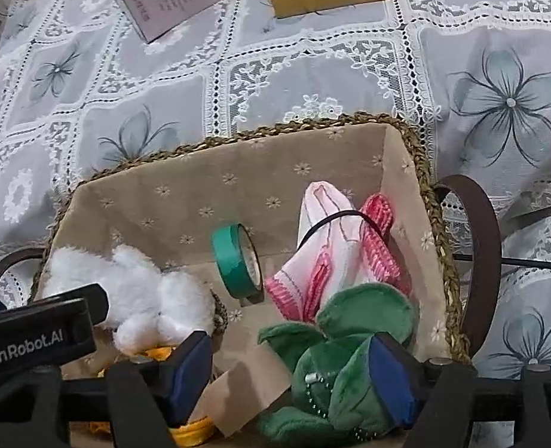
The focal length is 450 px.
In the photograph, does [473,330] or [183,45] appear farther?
[183,45]

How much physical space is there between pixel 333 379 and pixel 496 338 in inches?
3.86

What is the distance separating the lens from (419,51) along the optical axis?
0.243 m

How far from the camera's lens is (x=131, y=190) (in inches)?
11.46

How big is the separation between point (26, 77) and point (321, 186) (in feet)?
1.132

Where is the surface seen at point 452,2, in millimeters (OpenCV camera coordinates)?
(117, -149, 257)

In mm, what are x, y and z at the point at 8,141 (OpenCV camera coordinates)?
(-248, -77, 358)

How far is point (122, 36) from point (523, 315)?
1.256ft

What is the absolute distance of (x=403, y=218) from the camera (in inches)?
9.05

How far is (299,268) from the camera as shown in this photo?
0.760 ft

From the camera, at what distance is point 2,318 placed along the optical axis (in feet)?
0.362

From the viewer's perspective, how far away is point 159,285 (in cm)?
27.9

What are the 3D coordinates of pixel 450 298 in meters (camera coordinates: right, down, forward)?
(0.075, 0.032, 0.180)

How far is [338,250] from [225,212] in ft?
0.331

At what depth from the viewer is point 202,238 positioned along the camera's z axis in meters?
0.312

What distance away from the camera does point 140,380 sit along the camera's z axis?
3.66 inches

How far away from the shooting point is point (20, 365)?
4.43 inches

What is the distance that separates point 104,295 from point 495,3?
29.2 centimetres

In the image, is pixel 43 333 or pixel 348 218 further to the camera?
pixel 348 218

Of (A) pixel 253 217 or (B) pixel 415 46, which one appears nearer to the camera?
(B) pixel 415 46

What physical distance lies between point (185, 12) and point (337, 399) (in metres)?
0.317

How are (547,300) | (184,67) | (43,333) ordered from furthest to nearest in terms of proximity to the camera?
(184,67), (547,300), (43,333)

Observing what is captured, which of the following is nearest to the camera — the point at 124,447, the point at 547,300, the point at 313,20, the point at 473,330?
the point at 124,447
